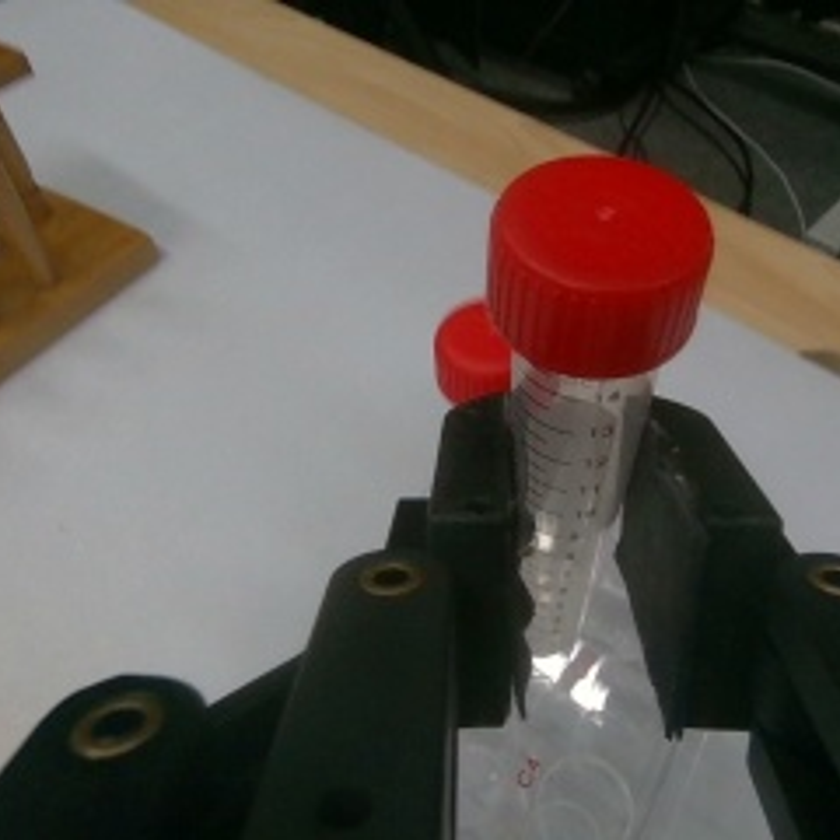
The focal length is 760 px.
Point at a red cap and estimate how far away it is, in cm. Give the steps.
Pixel: (603, 236)
Opposite edges: (491, 267), (708, 267)
Size in pixels = 708 - 491 = 217 px
Physical size ~ 1.7 cm
Distance from the camera = focal length * physical size / size in pixels = 760 * 1.7 / 217 = 6.0 cm
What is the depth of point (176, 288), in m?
0.324
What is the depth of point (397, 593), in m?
0.070
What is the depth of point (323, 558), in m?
0.247
